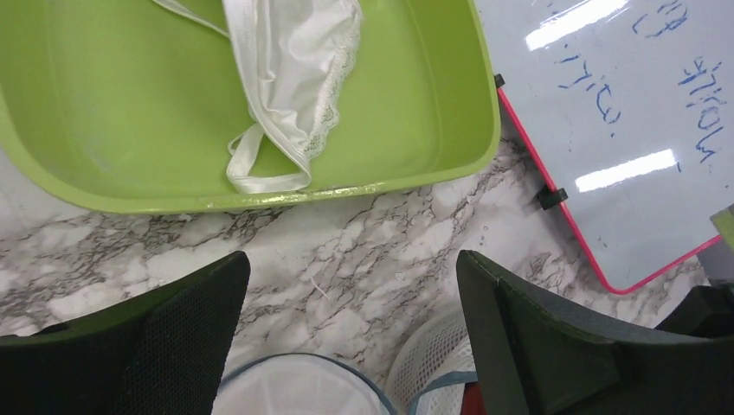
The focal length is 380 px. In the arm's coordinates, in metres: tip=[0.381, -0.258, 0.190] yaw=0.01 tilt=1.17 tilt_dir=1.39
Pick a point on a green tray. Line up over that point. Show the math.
Green tray: at (123, 104)
Going straight down, the gripper lands at: (268, 284)
Error right in the picture ≈ -0.118 m
Error up in the picture ≈ 0.130 m
Picture right, in the arm's axes = (cos(yaw), sin(yaw)) = (cos(0.01), sin(0.01)) = (1.000, 0.010)
Picture up, in the arm's axes = (-sin(yaw), cos(yaw)) = (-0.010, 1.000)
Move = error right × picture right + error up × picture up = -0.118 × (1.000, 0.010) + 0.130 × (-0.010, 1.000) = (-0.119, 0.129) m
Target = tip + move = (0.381, -0.258) + (-0.119, 0.129) = (0.262, -0.129) m
Length of the move = √((-0.119)² + 0.129²) = 0.176 m
Lined up to begin with (within 0.02 m)? 0.176 ≥ 0.02, so no
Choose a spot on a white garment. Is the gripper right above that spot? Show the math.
White garment: at (294, 36)
Going straight down, the gripper lands at: (268, 284)
Error right in the picture ≈ -0.002 m
Error up in the picture ≈ 0.192 m
Picture right, in the arm's axes = (cos(yaw), sin(yaw)) = (cos(0.01), sin(0.01)) = (1.000, 0.010)
Picture up, in the arm's axes = (-sin(yaw), cos(yaw)) = (-0.010, 1.000)
Move = error right × picture right + error up × picture up = -0.002 × (1.000, 0.010) + 0.192 × (-0.010, 1.000) = (-0.004, 0.192) m
Target = tip + move = (0.381, -0.258) + (-0.004, 0.192) = (0.377, -0.066) m
Length of the move = √((-0.004)² + 0.192²) = 0.192 m
Lined up (within 0.02 m)? 0.192 ≥ 0.02, so no
